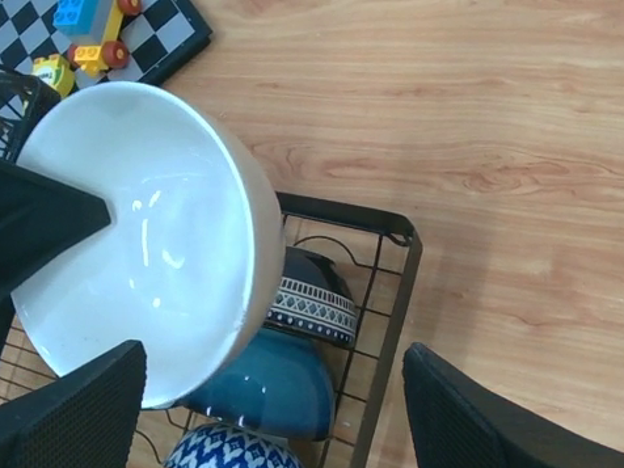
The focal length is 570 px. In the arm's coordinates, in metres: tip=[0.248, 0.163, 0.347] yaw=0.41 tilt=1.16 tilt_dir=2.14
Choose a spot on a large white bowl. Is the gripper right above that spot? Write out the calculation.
Large white bowl: pixel (167, 282)
Going straight down, the gripper lands at: (432, 409)
Offset right in the picture ~ -0.078 m
Offset up in the picture ~ 0.044 m
Picture right, in the arm's axes = (cos(yaw), sin(yaw)) = (cos(0.41), sin(0.41)) = (0.917, 0.399)
Picture up, in the arm's axes = (-sin(yaw), cos(yaw)) = (-0.399, 0.917)
Move = offset right * picture right + offset up * picture up = -0.078 * (0.917, 0.399) + 0.044 * (-0.399, 0.917) = (-0.089, 0.009) m
Goal = tip + move = (0.248, 0.163) + (-0.089, 0.009) = (0.159, 0.172) m
Distance to move = sqrt((-0.089)**2 + 0.009**2) = 0.089 m
Lined up (within 0.02 m)? 0.089 >= 0.02, so no
